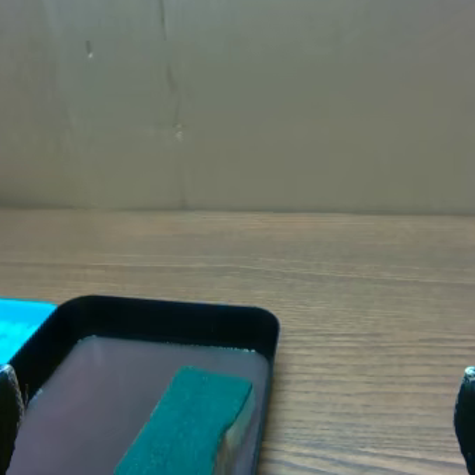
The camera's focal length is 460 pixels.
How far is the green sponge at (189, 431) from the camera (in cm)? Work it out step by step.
Physical size: about 5.7 cm
Endpoints: (150, 416), (236, 450)
Size in pixels = sqrt((236 - 150)^2 + (450 - 416)^2) = 92 px
Distance = focal length * physical size / size in pixels = 460 * 5.7 / 92 = 28.5 cm
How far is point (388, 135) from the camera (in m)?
0.57
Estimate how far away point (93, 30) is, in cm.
56.4
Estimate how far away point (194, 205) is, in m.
0.66
